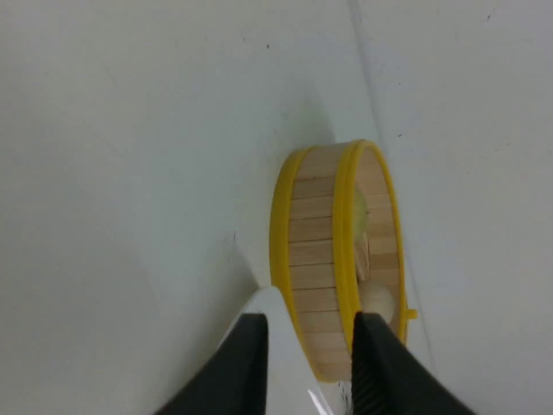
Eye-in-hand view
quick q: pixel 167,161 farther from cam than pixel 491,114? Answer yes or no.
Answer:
no
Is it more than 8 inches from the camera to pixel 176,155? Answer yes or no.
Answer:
yes
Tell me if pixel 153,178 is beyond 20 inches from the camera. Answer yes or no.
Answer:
no
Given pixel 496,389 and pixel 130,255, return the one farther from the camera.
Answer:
pixel 496,389
